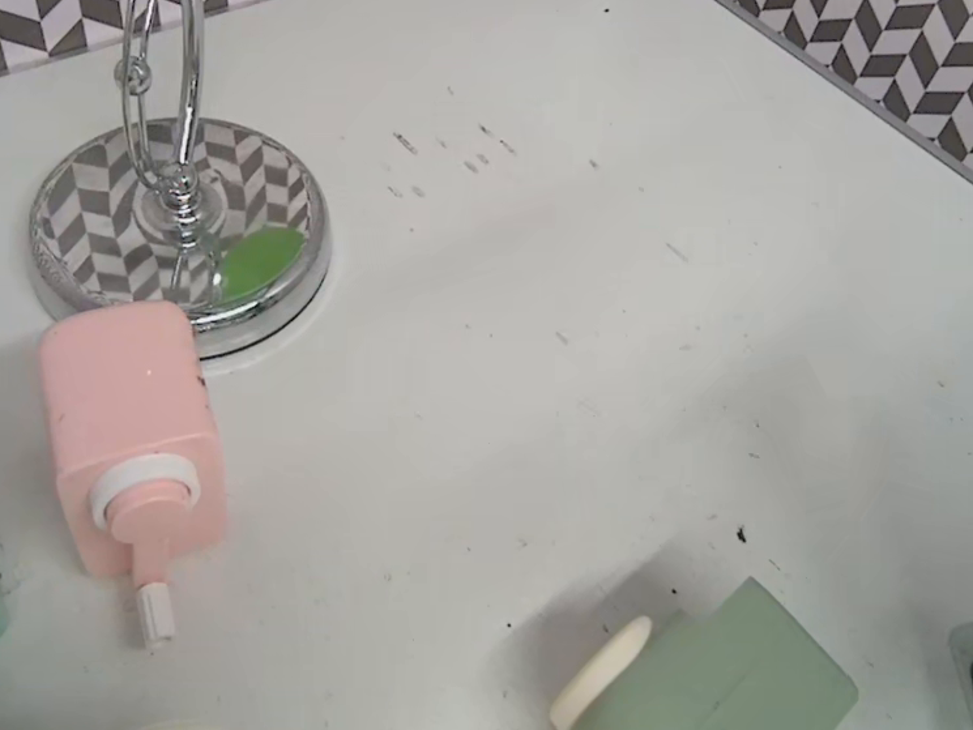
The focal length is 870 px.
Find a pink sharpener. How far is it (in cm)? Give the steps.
Location: (124, 389)
Edge pixels: (57, 489), (222, 462)
Apparent size = sqrt((222 - 57)^2 + (489 - 462)^2) = 167 px
Physical size: about 5.5 cm
Distance from the camera = focal length * physical size / apparent size = 870 * 5.5 / 167 = 28.7 cm
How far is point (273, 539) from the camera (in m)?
0.36
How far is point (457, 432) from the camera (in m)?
0.40
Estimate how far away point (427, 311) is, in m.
0.45
